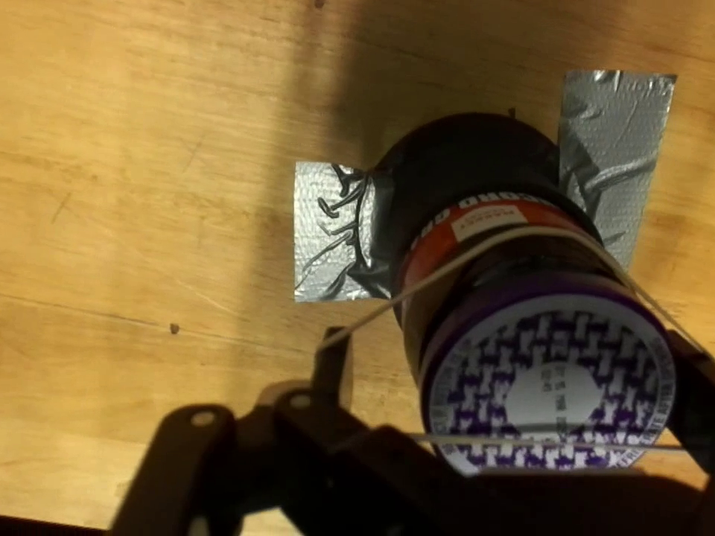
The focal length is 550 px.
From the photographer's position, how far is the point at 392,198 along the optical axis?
0.818 feet

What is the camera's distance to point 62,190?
0.258 meters

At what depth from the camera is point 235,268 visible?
0.891 ft

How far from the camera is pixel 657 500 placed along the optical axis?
0.086 metres

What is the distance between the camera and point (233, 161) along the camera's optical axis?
251 millimetres

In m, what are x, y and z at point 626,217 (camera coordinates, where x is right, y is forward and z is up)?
(0.130, 0.256, 0.025)

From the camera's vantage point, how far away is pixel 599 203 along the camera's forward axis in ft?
0.829

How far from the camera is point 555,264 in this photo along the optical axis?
137mm

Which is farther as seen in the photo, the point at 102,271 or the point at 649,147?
the point at 102,271

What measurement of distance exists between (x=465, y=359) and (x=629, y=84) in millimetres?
170

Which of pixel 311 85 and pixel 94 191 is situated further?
pixel 94 191

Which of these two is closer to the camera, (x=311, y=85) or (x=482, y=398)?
(x=482, y=398)

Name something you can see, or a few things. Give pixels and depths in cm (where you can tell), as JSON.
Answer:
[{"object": "cup", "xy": [478, 161], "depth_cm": 21.8}, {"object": "thin pale rubber band", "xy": [465, 257]}]

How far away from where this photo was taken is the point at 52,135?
0.815 feet

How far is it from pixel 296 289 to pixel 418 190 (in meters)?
0.088

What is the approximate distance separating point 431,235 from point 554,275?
56mm

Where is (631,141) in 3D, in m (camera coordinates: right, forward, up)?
(0.125, 0.241, 0.058)

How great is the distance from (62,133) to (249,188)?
82mm
